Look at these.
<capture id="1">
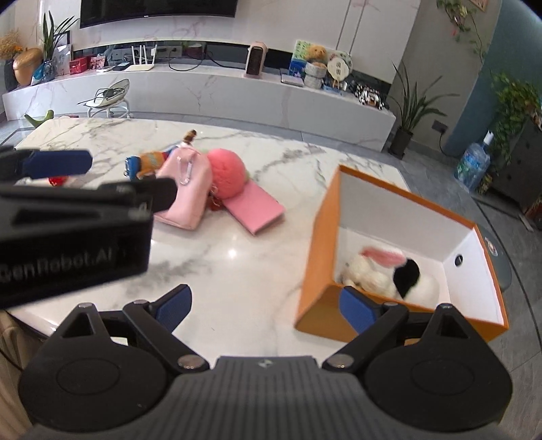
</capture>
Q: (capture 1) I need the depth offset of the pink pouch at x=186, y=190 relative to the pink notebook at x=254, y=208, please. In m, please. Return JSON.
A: {"answer_m": -0.05}
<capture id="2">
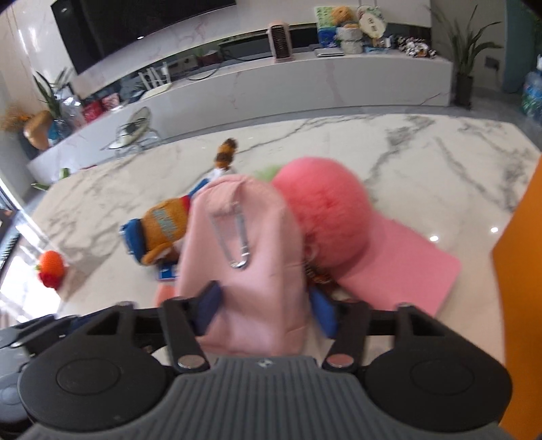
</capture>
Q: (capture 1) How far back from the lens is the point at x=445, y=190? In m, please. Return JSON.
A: {"answer_m": 1.62}
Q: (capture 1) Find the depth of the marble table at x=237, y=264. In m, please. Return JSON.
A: {"answer_m": 0.36}
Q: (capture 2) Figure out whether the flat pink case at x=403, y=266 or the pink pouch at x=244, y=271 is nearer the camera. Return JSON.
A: {"answer": "pink pouch"}
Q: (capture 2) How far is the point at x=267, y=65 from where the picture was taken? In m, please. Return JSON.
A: {"answer_m": 1.15}
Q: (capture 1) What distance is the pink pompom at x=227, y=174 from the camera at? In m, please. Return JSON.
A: {"answer_m": 0.39}
